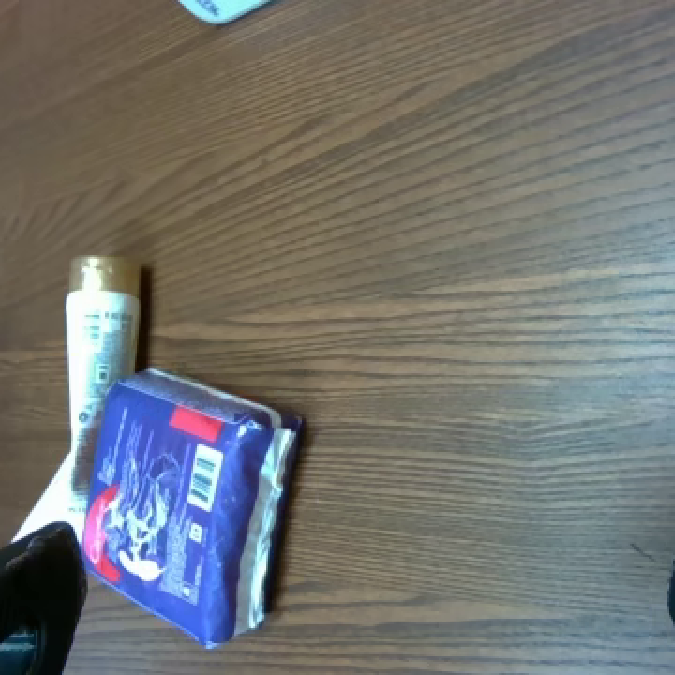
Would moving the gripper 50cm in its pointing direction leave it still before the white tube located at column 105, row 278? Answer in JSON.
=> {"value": false}
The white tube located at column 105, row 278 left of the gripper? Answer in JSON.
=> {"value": true}
